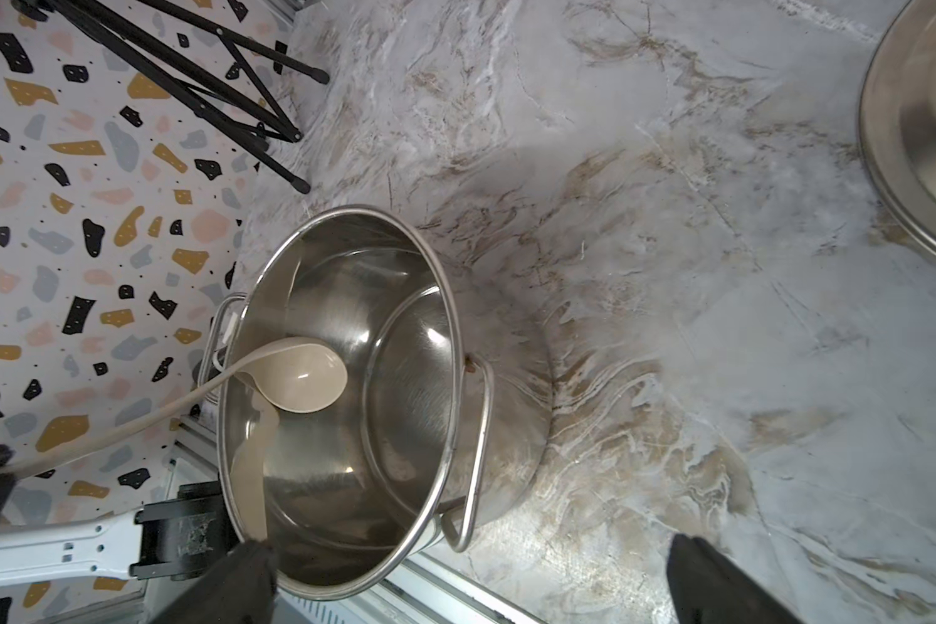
Question: Say how far the tool tip is from the bare pot @ (405, 336). Measure in centimeters.
Answer: 40.5

